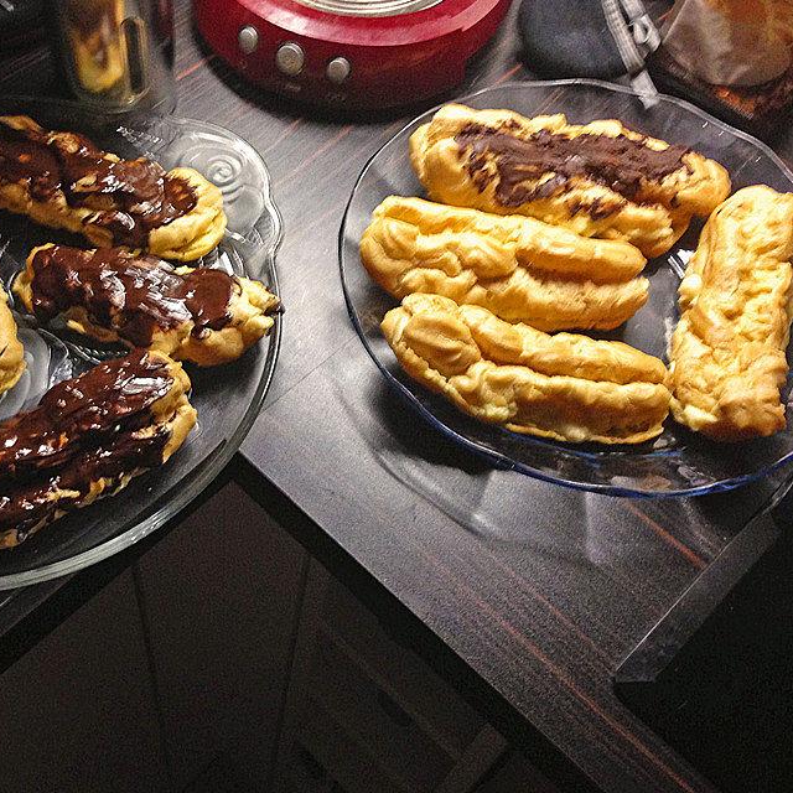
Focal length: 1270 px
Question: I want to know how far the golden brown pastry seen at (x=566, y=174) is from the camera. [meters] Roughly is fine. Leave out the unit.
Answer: 0.54

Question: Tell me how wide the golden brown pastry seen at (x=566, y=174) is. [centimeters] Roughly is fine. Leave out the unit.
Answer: 4

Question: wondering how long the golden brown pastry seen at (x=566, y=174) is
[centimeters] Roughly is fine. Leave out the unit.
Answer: 14

